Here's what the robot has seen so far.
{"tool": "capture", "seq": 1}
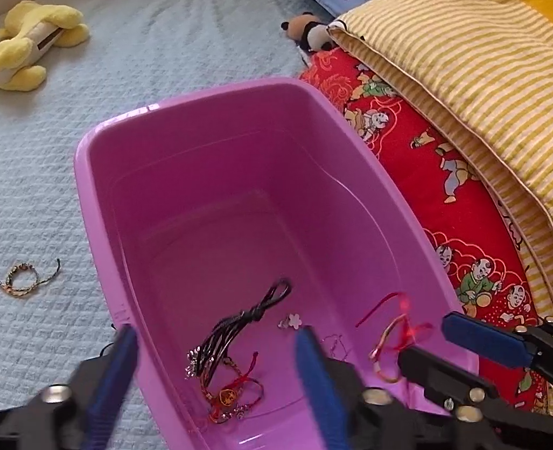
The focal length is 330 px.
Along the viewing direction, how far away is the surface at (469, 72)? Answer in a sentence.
Its depth is about 10.2 inches.

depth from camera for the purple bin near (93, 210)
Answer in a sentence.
It's roughly 8.5 inches from the lens.

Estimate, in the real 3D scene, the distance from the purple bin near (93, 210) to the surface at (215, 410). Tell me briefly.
Estimated: 10.1 inches.

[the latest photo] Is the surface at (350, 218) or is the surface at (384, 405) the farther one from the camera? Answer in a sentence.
The surface at (350, 218) is more distant.

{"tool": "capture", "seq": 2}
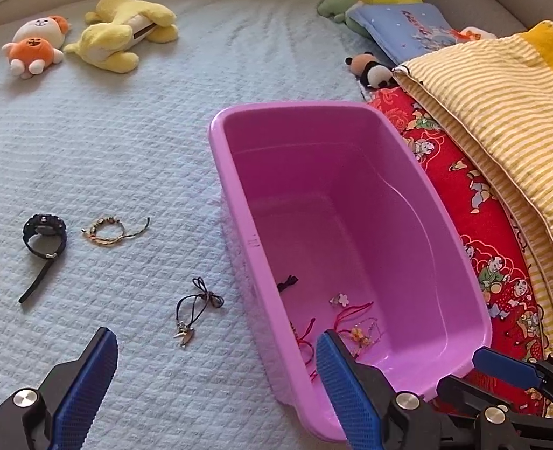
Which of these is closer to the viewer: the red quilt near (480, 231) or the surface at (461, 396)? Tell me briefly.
The surface at (461, 396), it seems.

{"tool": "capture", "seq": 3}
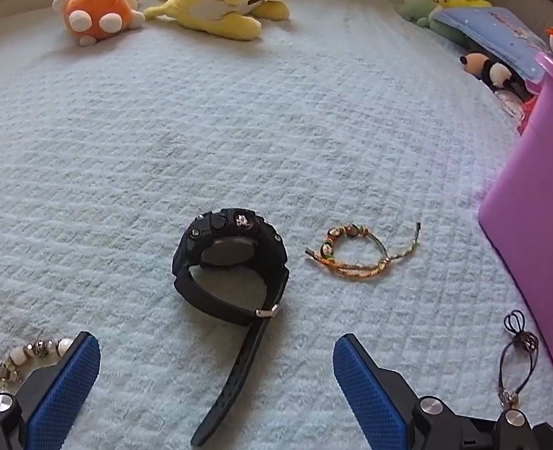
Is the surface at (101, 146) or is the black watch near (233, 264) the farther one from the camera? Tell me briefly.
The surface at (101, 146), by depth.

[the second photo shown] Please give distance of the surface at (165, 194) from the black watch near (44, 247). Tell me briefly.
Somewhere around 8.1 inches.

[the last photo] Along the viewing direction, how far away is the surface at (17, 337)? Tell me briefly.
5.8 inches.

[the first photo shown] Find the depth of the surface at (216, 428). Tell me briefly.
Roughly 12.5 inches from the viewpoint.

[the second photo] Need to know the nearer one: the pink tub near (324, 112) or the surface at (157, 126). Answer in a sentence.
It looks like the pink tub near (324, 112) is nearer.

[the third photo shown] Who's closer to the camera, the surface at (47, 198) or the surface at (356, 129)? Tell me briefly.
the surface at (47, 198)

